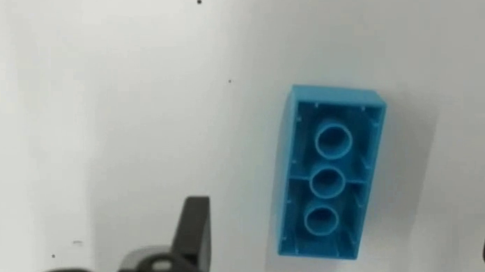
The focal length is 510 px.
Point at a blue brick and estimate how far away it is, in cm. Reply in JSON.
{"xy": [325, 241], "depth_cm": 20.9}
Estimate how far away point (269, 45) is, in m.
0.198
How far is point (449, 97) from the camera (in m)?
0.204
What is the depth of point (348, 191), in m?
0.203
